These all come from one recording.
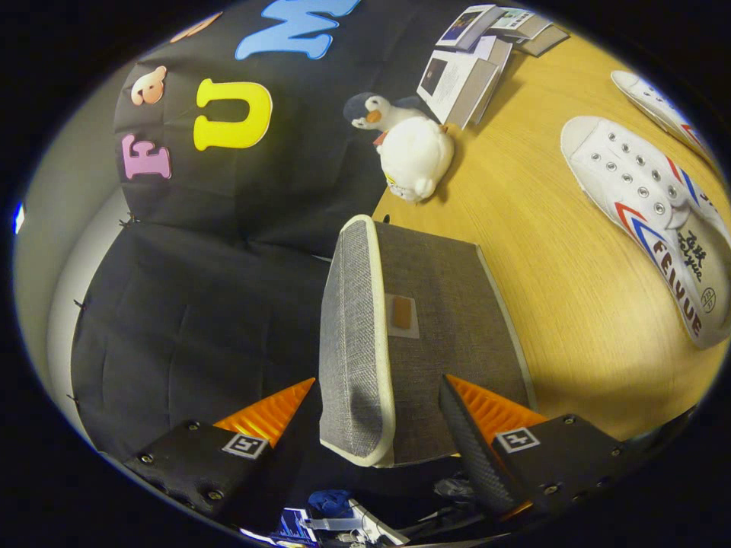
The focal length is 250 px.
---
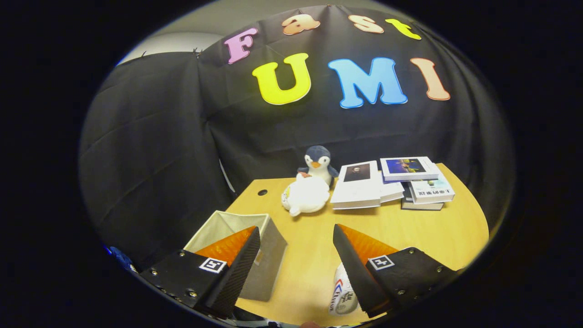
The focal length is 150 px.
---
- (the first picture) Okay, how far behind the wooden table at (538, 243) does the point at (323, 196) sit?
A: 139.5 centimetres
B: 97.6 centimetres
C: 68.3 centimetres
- C
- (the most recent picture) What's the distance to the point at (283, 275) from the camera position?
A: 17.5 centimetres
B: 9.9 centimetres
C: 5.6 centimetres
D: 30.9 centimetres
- D
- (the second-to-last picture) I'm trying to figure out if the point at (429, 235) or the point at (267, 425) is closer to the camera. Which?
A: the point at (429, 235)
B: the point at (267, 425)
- B
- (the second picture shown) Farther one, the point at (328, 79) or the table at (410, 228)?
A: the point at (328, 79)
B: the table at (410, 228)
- A
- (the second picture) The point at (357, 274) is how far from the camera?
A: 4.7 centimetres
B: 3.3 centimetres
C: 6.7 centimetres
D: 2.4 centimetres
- C
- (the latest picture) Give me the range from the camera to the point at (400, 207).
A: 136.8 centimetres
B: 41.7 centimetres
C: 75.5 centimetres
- B
